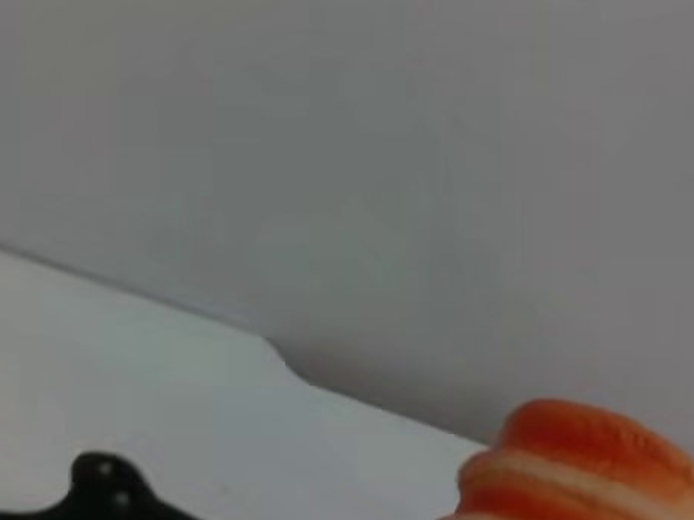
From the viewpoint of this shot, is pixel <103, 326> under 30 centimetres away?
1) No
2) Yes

1

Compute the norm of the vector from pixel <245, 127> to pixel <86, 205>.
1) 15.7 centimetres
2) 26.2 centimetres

1

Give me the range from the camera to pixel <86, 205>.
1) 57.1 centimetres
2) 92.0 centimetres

1

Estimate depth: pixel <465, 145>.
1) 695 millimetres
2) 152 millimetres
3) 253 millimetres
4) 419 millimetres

4

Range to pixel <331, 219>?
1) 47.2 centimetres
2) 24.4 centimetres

1

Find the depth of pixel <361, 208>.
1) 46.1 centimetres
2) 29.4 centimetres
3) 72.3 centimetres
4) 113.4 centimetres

1

